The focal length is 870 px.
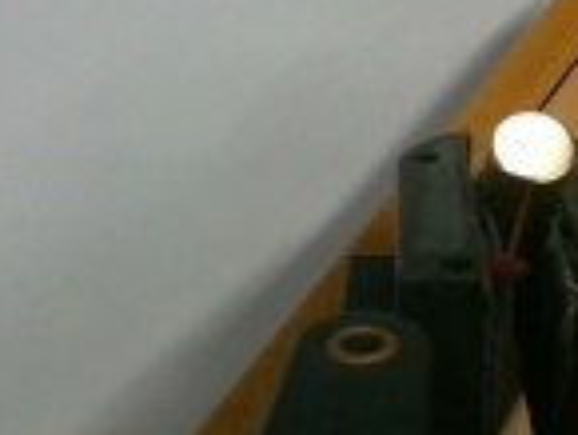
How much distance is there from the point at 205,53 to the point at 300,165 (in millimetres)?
30

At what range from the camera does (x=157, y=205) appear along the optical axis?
14.9cm

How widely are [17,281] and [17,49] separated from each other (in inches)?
1.84

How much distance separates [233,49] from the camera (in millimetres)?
165

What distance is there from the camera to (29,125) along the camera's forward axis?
157 mm

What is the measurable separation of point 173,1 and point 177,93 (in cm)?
2.2

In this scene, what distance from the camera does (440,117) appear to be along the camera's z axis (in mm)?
158

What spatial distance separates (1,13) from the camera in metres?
0.17

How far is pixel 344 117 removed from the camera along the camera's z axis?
158 millimetres

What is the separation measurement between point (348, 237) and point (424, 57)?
42mm

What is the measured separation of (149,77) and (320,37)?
3.3 cm

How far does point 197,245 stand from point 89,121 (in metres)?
0.03

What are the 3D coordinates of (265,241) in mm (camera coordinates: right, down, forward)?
(-3, 4, 146)

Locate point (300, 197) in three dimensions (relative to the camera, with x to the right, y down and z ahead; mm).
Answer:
(3, -4, 150)

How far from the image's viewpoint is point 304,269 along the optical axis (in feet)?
0.47

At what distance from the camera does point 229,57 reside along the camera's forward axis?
0.539ft

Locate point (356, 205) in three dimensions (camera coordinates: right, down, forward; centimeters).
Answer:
(1.2, -0.2, 14.9)

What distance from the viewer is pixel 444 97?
0.16 m
